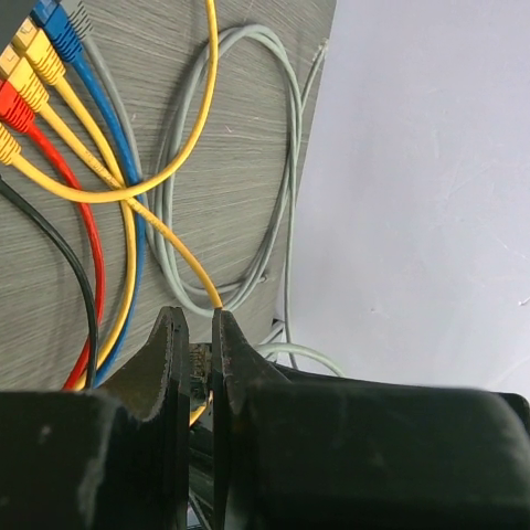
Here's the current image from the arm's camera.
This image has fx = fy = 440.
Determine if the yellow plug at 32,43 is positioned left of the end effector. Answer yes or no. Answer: yes
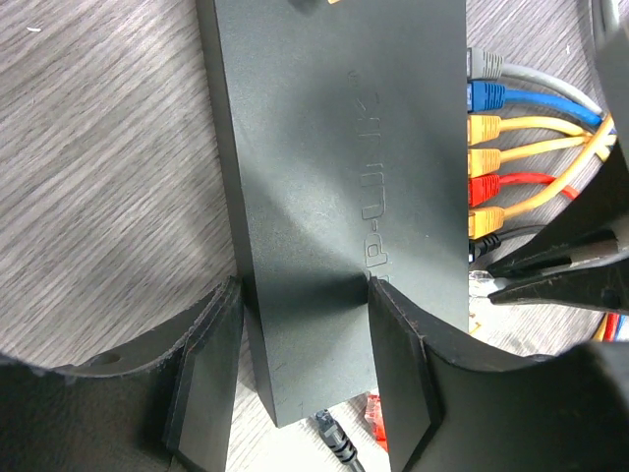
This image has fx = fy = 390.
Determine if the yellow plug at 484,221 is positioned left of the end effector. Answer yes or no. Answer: no
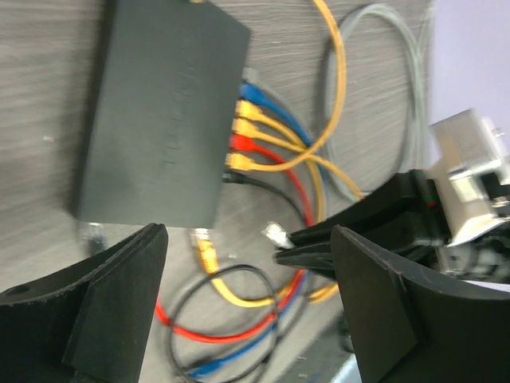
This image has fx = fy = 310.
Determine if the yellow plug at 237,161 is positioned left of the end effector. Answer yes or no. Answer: yes
